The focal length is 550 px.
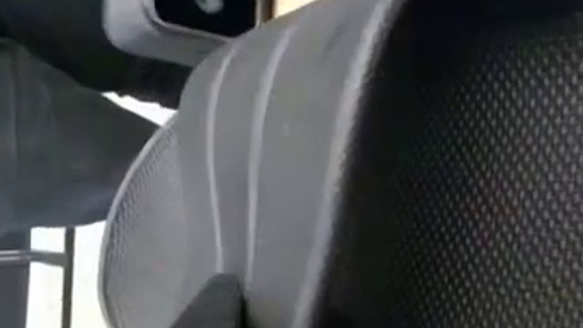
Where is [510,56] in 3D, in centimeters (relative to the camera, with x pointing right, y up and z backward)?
(4.4, 2.2, -12.5)

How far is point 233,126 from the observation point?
0.358 feet

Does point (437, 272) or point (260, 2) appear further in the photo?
point (260, 2)

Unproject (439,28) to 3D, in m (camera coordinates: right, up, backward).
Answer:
(0.029, 0.028, -0.122)

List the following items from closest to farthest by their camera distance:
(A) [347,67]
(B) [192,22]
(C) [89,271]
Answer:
(A) [347,67] < (B) [192,22] < (C) [89,271]

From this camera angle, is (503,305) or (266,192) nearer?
(266,192)

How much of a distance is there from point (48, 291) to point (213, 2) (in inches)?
77.68

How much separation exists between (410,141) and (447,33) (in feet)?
0.077

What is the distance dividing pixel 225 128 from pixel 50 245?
6.584ft

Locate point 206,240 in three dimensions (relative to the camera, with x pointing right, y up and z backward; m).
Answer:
(-0.018, -0.016, -0.116)

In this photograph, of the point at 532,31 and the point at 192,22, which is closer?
the point at 532,31

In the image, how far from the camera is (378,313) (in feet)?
0.427

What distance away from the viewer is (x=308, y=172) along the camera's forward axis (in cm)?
8.3

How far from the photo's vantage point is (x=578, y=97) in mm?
120

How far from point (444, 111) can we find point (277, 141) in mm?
49

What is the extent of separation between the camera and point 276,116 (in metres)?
0.095

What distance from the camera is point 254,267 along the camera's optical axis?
9.1 cm

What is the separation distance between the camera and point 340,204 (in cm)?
7.8

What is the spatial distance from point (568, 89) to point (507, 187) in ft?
0.073

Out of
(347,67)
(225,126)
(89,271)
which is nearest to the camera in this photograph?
(347,67)

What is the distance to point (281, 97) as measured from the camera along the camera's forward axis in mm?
96

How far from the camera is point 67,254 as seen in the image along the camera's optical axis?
73.02 inches
